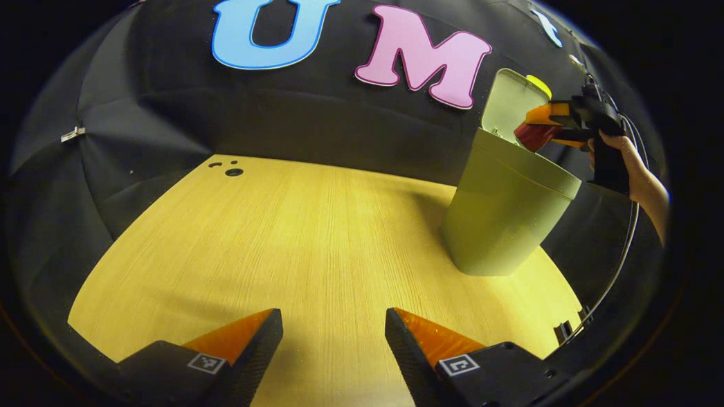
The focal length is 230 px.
[request] Camera-to-bin at [503, 215] range (centimetres)? A rough figure will do.
[reply] 29
[request] Depth check: which is nearer the camera, the table at [302, 250] or the surface at [403, 320]?
[reply] surface at [403, 320]
[request] How far away does the surface at [230, 284] sit from the point where this was shot (centimetres)? A rough figure will do.
[reply] 26
[request] Depth of the surface at [482, 84] from the viewer (centimetres)? A rough figure will do.
[reply] 48
[request] How far from the camera would you say the surface at [246, 84] is (centimetres)? A rough figure will do.
[reply] 46
[request] checking depth order, the surface at [298, 58] or the surface at [457, 311] nearer the camera?
[reply] surface at [457, 311]
